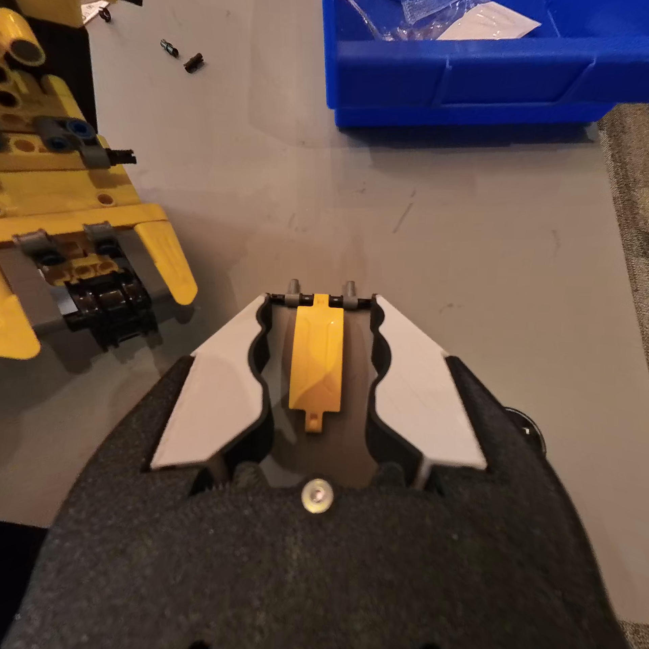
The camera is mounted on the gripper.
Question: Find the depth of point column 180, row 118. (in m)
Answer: I'd say 0.193 meters.

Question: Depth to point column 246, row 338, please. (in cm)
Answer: It's 10.1 centimeters away.

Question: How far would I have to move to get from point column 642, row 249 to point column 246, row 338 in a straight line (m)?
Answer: Somewhere around 1.522 meters.

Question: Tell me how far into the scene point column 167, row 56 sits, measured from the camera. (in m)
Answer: About 0.212 meters.

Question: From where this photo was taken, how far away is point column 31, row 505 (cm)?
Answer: It's roughly 12.3 centimeters from the lens.

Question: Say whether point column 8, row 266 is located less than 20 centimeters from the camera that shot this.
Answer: yes

